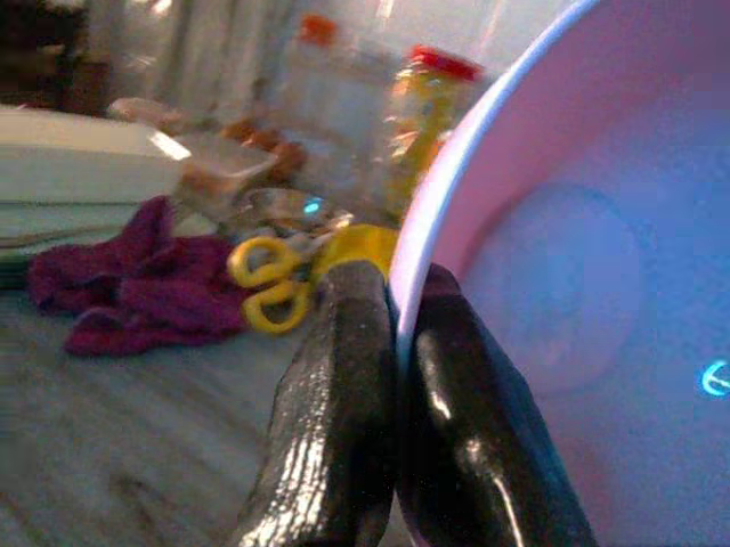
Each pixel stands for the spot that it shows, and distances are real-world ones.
Point (156, 316) and point (175, 373) are 3.6cm apart.
Point (71, 246) and point (538, 348) are 29.6cm apart.
Point (618, 427) and point (662, 440) are 1.3cm apart.
Seen from the camera, point (175, 373) lies at a depth of 27.4cm.
Comparing how far point (662, 440) and point (71, 246) are from the camera, the nearer is point (662, 440).
The camera is separated from point (618, 427) by 13.6cm.
